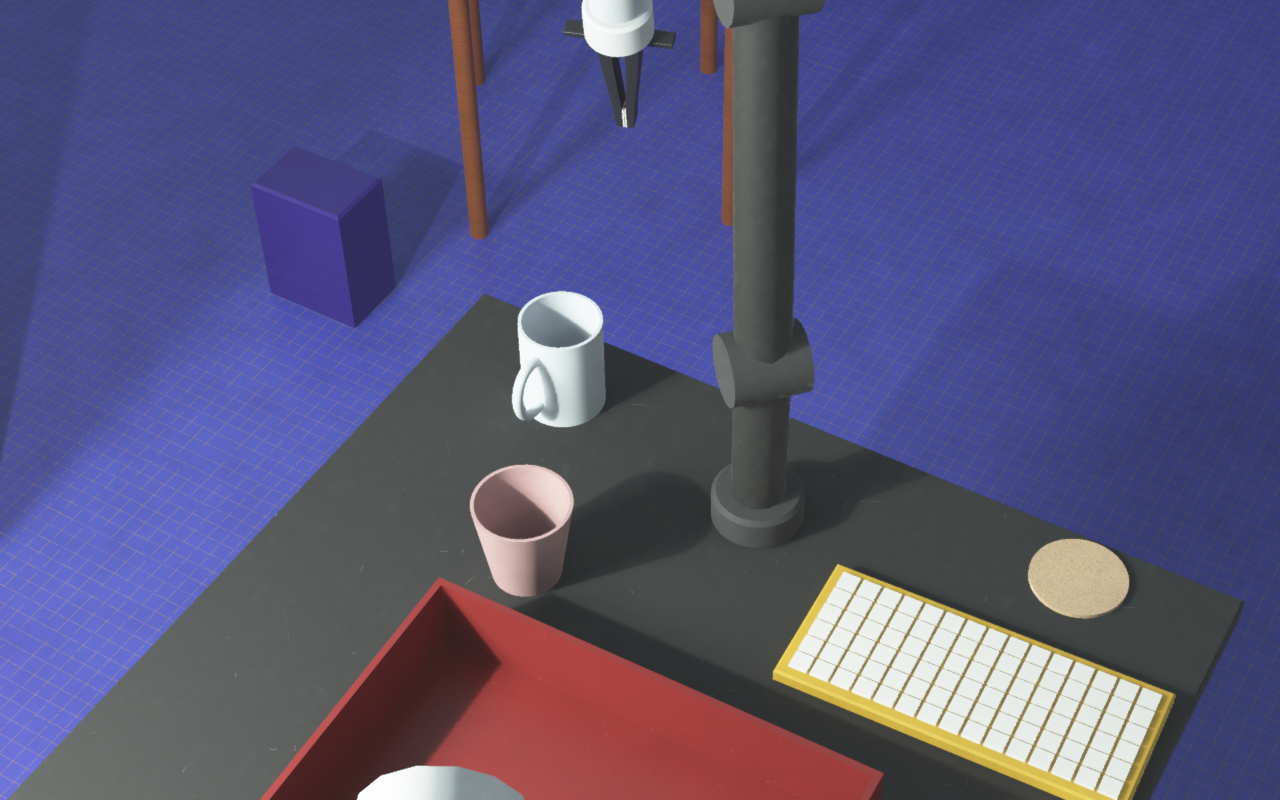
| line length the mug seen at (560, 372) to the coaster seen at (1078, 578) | 0.5 m |
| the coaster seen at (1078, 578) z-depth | 1.8 m |
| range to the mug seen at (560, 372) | 1.9 m |
